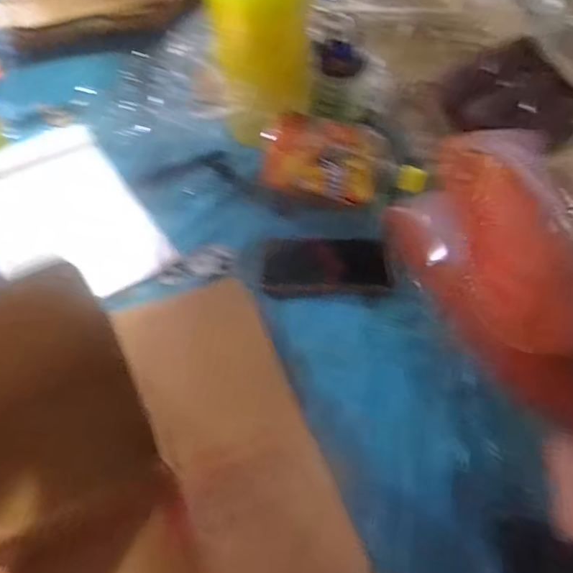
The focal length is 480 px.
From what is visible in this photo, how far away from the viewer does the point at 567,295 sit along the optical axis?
0.252 metres

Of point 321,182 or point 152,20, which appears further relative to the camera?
point 152,20

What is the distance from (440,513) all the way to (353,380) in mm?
142

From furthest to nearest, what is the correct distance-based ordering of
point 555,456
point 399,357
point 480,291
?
point 399,357 → point 555,456 → point 480,291

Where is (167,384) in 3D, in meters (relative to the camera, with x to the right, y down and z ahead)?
(-0.120, 0.098, 0.488)

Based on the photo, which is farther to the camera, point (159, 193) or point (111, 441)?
point (159, 193)

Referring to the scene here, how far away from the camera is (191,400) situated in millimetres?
489

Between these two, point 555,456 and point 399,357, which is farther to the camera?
point 399,357

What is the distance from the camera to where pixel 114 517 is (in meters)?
0.446

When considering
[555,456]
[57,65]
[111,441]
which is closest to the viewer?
[555,456]

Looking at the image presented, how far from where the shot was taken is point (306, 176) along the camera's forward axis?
23.70 inches

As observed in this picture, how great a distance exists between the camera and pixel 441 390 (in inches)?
20.50

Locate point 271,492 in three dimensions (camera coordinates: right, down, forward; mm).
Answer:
(-15, 190, 466)

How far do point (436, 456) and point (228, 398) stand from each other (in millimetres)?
209

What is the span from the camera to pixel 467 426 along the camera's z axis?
1.638 feet

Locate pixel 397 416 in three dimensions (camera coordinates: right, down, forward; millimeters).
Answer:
(111, 131, 515)

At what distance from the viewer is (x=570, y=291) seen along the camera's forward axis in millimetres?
252

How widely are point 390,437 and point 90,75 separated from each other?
2.296 ft

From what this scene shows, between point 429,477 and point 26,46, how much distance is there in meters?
0.844

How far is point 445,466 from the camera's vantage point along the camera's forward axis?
48.6 cm

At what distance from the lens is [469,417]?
1.652 ft

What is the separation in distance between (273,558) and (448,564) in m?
0.156

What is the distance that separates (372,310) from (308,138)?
0.218 meters
